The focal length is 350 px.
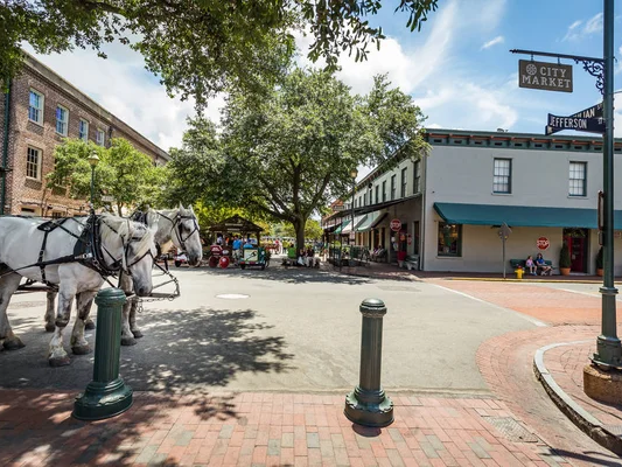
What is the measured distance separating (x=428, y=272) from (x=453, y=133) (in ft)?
26.9

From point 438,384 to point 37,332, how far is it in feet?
21.6

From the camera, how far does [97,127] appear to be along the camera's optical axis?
26.4 m

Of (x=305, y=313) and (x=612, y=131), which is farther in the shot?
(x=305, y=313)

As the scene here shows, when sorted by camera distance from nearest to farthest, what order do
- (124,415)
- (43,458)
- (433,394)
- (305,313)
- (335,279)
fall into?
1. (43,458)
2. (124,415)
3. (433,394)
4. (305,313)
5. (335,279)

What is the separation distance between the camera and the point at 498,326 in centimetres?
770

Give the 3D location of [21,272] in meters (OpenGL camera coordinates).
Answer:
(-3.99, -0.54, -4.75)

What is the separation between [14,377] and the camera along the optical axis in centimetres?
418

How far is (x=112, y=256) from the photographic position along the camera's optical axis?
15.6 feet

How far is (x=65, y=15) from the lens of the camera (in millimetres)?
6701

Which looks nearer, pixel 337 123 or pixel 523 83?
pixel 523 83

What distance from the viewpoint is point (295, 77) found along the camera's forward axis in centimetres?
1974

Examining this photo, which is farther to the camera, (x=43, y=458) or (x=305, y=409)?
(x=305, y=409)

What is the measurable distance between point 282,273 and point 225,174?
21.7ft

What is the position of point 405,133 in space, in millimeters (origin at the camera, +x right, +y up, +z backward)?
(5421, 5727, -19986)

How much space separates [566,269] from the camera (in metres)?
20.3

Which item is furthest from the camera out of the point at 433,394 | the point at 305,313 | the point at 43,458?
the point at 305,313

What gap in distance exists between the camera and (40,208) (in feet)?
68.3

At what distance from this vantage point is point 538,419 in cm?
385

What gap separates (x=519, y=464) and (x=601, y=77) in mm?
4969

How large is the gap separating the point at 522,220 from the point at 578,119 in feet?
54.9

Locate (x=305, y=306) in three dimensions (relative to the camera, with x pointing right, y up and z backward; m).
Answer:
(-0.15, -1.90, -9.05)

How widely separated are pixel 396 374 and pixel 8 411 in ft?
14.4
